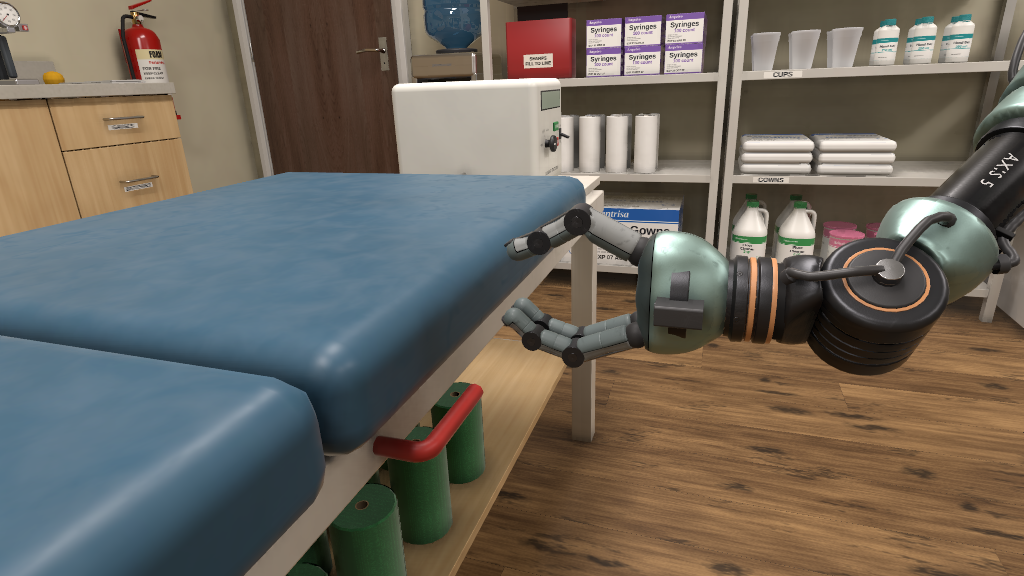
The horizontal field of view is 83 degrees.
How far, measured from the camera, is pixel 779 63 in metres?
2.342

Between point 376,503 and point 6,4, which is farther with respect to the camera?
point 6,4

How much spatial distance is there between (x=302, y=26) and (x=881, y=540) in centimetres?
305.5

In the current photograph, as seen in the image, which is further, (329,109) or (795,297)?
(329,109)

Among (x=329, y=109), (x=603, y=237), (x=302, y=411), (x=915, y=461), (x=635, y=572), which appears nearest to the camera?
(x=302, y=411)

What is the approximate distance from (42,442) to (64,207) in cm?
198.0

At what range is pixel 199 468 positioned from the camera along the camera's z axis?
0.266 meters

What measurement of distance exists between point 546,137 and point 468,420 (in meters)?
0.672

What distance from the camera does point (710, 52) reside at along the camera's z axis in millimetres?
2410

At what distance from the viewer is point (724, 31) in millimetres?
1982

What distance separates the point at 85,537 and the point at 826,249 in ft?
8.216

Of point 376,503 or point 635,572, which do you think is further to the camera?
point 635,572

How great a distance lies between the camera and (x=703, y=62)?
2279mm

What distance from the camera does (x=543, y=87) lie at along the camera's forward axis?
1.212m

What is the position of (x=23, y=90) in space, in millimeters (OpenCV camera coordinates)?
(-1418, -573, 1671)

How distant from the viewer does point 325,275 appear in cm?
50.5

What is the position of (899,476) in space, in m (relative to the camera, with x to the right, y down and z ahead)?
(0.858, 0.417, 1.274)

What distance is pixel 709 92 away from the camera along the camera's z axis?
2.461 meters

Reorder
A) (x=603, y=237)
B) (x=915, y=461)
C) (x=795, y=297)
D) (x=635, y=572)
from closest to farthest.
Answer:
1. (x=795, y=297)
2. (x=603, y=237)
3. (x=635, y=572)
4. (x=915, y=461)

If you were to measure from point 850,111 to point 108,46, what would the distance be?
10.311ft

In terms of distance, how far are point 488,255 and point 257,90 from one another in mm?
2991

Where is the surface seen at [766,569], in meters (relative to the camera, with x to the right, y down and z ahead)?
(0.464, 0.513, 1.049)

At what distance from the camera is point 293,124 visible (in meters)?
3.065
